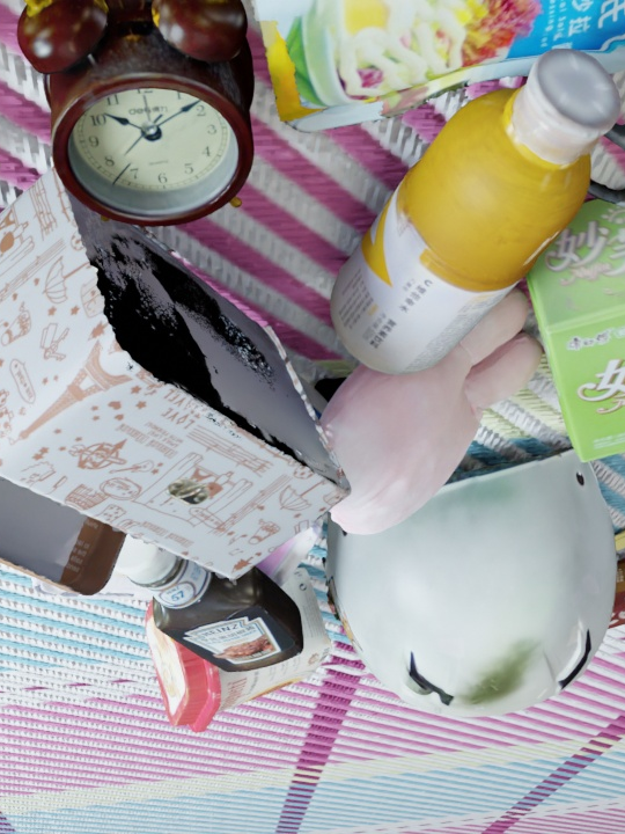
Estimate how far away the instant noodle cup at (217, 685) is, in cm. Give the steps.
Endpoints: (154, 670), (324, 627)
Actual size ~ 14.2 cm
Size in the image = sqrt((324 - 154)**2 + (670 - 627)**2) = 175 px
Focal length ~ 1060 px
Depth = focal length * actual size / size in the image = 1060 * 14.2 / 175 = 86.0 cm
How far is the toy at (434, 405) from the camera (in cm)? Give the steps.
Endpoints: (518, 290), (332, 519)
Actual size ~ 16.5 cm
Size in the image = sqrt((518 - 332)**2 + (519 - 290)**2) = 295 px
Depth = focal length * actual size / size in the image = 1060 * 16.5 / 295 = 59.3 cm
